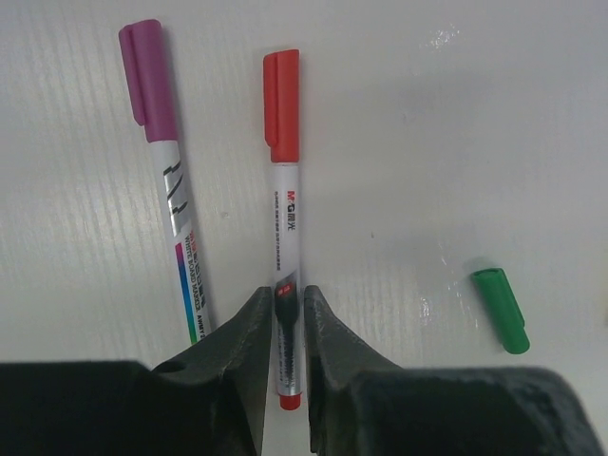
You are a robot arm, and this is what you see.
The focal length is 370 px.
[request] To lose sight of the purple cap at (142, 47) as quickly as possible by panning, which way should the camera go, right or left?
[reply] Right.
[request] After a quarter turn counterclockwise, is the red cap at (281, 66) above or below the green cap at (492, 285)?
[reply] Below.
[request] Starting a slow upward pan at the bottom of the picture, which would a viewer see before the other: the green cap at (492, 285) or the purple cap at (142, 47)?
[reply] The green cap.
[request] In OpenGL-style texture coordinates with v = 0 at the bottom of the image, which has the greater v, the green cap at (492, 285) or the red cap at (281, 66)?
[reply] The red cap.
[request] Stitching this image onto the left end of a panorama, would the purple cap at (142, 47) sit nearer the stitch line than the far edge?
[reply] No.
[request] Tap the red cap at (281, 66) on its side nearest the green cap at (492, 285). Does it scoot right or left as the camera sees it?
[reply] Left.
